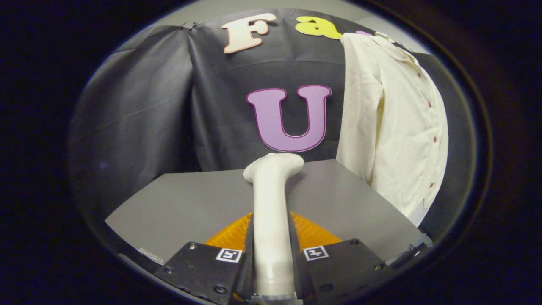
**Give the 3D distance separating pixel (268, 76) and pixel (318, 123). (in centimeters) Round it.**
About 28 cm.

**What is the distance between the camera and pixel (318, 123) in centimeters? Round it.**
About 48 cm.

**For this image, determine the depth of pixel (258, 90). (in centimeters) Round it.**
About 46 cm.

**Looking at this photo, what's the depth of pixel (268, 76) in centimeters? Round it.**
About 44 cm.

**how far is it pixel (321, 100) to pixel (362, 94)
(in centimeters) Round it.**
About 29 cm.

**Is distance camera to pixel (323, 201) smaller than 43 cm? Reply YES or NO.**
YES.

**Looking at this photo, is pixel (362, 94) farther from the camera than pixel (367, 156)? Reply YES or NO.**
NO.

